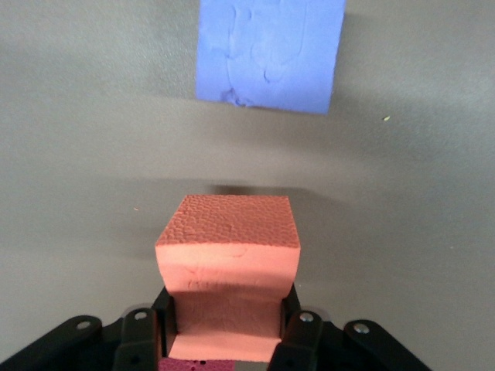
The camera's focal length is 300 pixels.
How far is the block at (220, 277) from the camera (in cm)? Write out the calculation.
Real size ≈ 5.6 cm
Opposite edges: (163, 276), (294, 279)
Size in pixels = sqrt((294 - 163)^2 + (279 - 276)^2) = 131 px
Distance = focal length * real size / size in pixels = 300 * 5.6 / 131 = 12.8 cm
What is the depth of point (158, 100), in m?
0.20
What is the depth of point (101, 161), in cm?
21.1
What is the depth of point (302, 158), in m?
0.20
